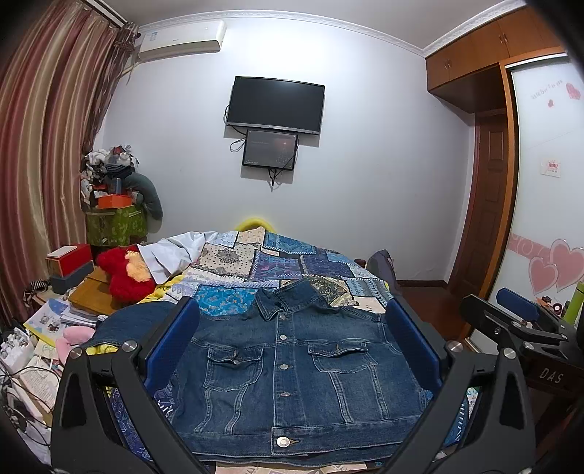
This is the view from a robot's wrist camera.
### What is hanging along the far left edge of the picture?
A long striped curtain is hanging there.

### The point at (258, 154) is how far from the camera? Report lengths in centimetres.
The point at (258, 154) sits 164.2 centimetres from the camera.

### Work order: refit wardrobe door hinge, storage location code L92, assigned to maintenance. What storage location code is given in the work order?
The storage location code is L92.

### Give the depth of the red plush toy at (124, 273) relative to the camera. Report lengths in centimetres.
The image puts the red plush toy at (124, 273) at a depth of 59.6 centimetres.

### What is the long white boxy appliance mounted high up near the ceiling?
An air conditioner

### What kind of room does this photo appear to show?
It appears to show a cluttered bedroom.

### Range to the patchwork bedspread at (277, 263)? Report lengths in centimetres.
The patchwork bedspread at (277, 263) sits 97.5 centimetres from the camera.

